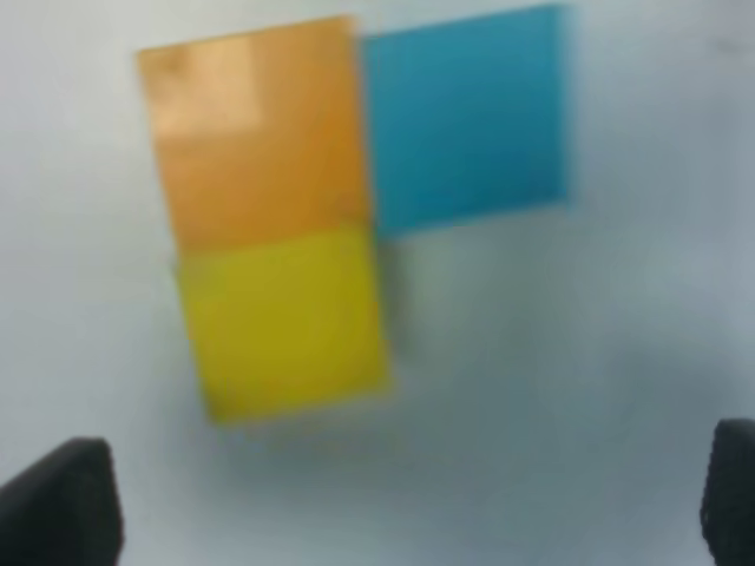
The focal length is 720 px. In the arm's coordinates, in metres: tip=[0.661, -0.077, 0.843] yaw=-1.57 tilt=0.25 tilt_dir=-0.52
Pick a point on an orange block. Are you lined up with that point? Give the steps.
Orange block: at (255, 112)
Where the gripper would land: (348, 354)
Gap right in the image ≈ -0.023 m
Gap up in the image ≈ 0.060 m
Image right, in the arm's axes = (cos(yaw), sin(yaw)) = (cos(-1.57), sin(-1.57)) = (0.001, -1.000)
Image up, in the arm's axes = (-sin(yaw), cos(yaw)) = (1.000, 0.001)
Move = gap right · image right + gap up · image up = -0.023 · (0.001, -1.000) + 0.060 · (1.000, 0.001) = (0.060, 0.023) m
Target = tip + move = (0.661, -0.077) + (0.060, 0.023) = (0.721, -0.054) m
Distance to move = √(0.060² + 0.023²) = 0.064 m
Lined up (within 0.02 m)? 0.064 ≥ 0.02, so no
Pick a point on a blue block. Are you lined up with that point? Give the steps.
Blue block: at (465, 94)
Where the gripper would land: (348, 354)
Gap right in the image ≈ 0.029 m
Gap up in the image ≈ 0.066 m
Image right, in the arm's axes = (cos(yaw), sin(yaw)) = (cos(-1.57), sin(-1.57)) = (0.001, -1.000)
Image up, in the arm's axes = (-sin(yaw), cos(yaw)) = (1.000, 0.001)
Move = gap right · image right + gap up · image up = 0.029 · (0.001, -1.000) + 0.066 · (1.000, 0.001) = (0.066, -0.029) m
Target = tip + move = (0.661, -0.077) + (0.066, -0.029) = (0.727, -0.106) m
Distance to move = √(0.066² + (-0.029)²) = 0.072 m
Lined up (within 0.02 m)? 0.072 ≥ 0.02, so no
